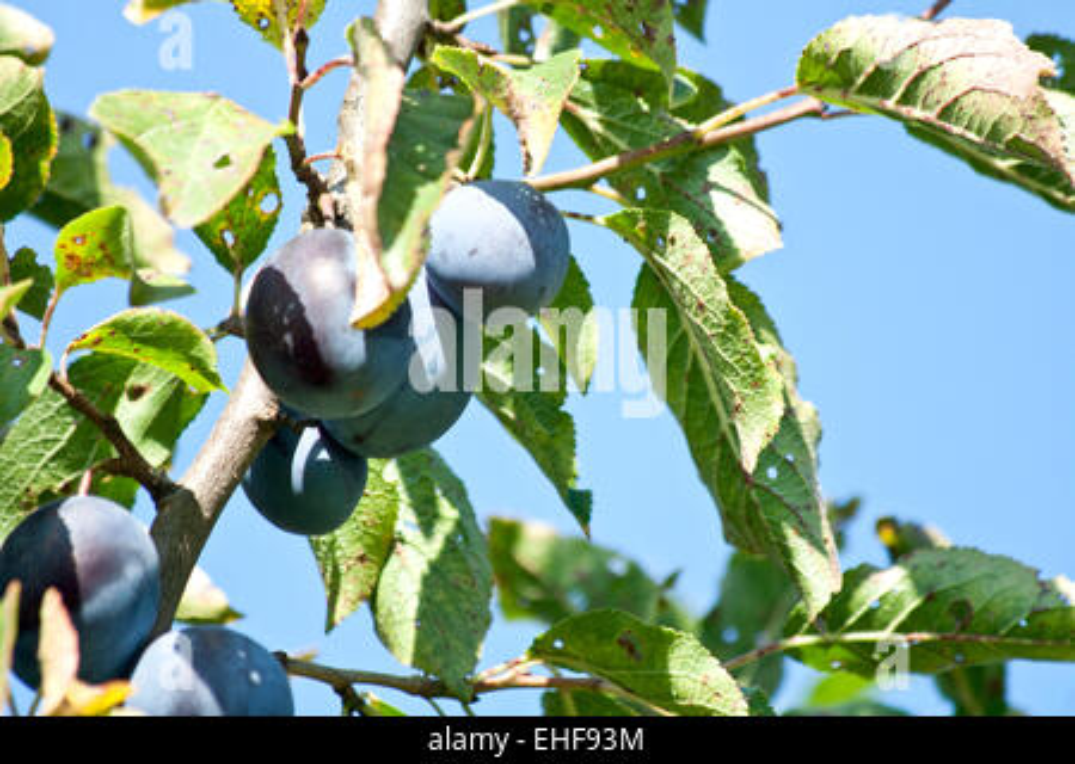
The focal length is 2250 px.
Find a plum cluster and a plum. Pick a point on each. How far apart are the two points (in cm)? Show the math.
Plum cluster: at (390, 354), depth ≈ 52.6 cm
Plum: at (321, 330), depth ≈ 51.6 cm
Offset in the image plane ≈ 1.6 cm
Depth offset = 52.6 - 51.6 = 1.0 cm
Straight-line distance = √(offset in the image plane² + depth offset²) = √(1.6² + 1.0²) = 1.9 cm
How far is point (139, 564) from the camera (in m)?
0.518
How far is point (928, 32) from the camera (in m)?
0.592
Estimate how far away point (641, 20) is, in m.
0.585
